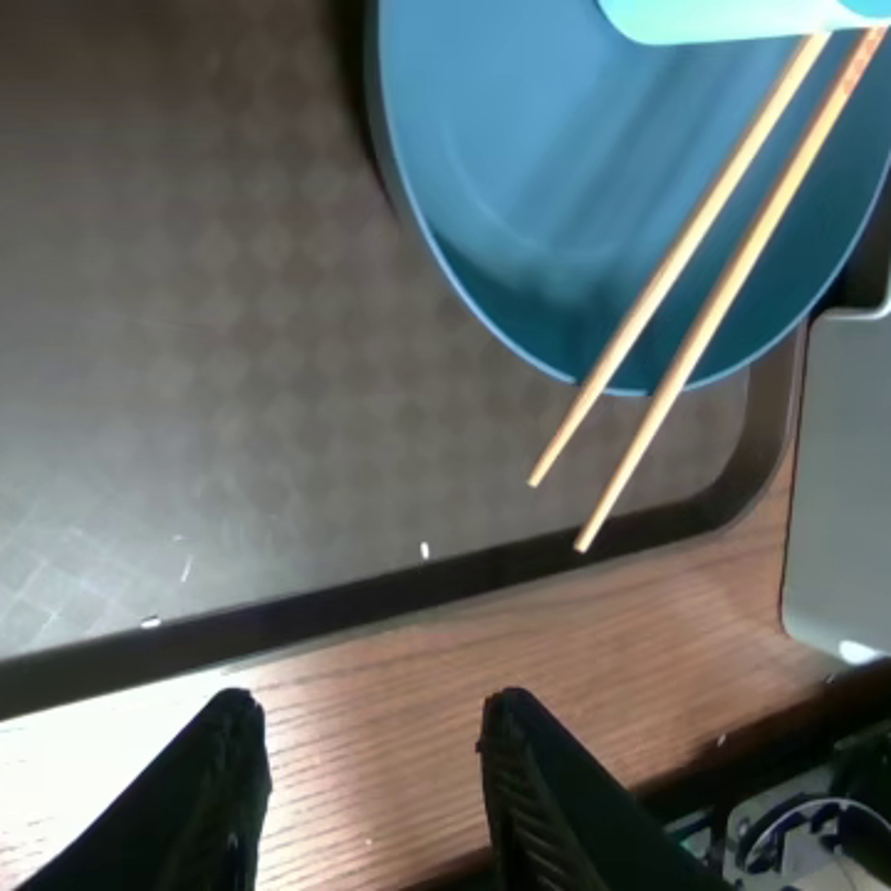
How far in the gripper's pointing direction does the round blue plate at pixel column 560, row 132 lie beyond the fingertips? 22 cm more.
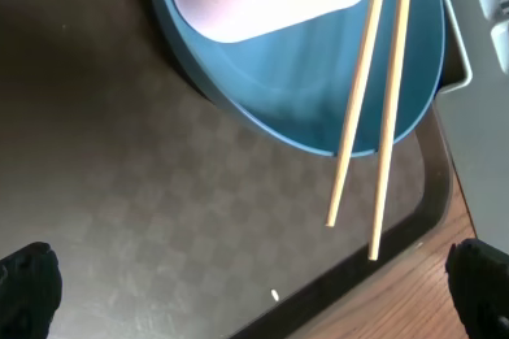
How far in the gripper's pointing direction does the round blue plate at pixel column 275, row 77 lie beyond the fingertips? 17 cm more.
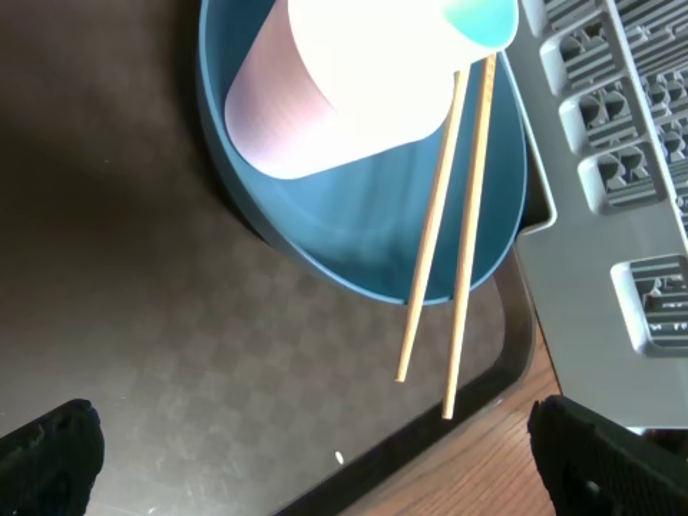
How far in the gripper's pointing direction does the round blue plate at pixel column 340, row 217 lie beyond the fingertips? 17 cm more.
